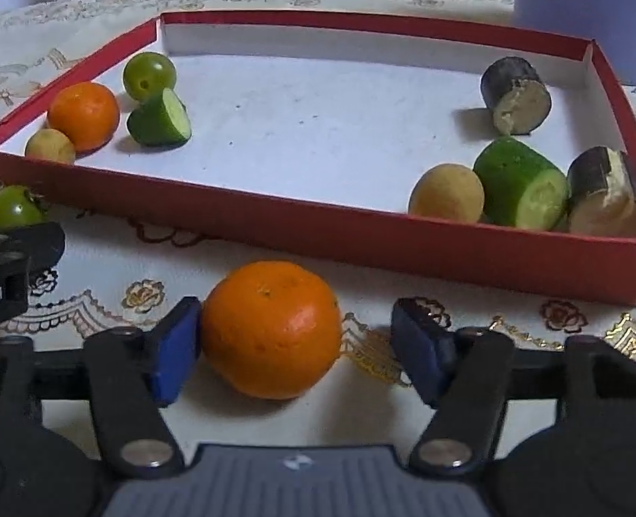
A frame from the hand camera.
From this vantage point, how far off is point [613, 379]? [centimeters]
7.8 cm.
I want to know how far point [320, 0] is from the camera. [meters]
0.450 m.
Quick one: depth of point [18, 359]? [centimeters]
7.8 cm.
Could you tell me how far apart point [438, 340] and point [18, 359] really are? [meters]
0.081 m.
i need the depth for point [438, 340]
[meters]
0.103 m.
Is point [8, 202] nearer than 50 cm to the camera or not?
Yes.
